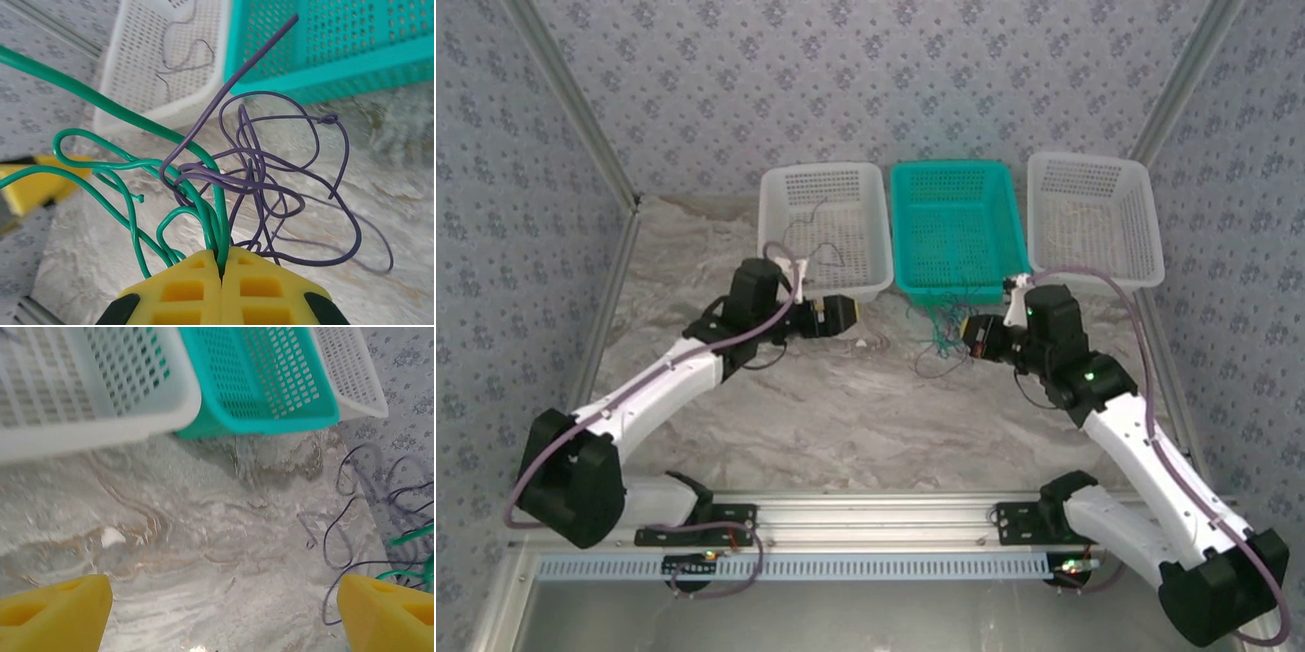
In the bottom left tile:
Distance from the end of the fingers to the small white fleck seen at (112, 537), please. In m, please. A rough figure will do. 0.18
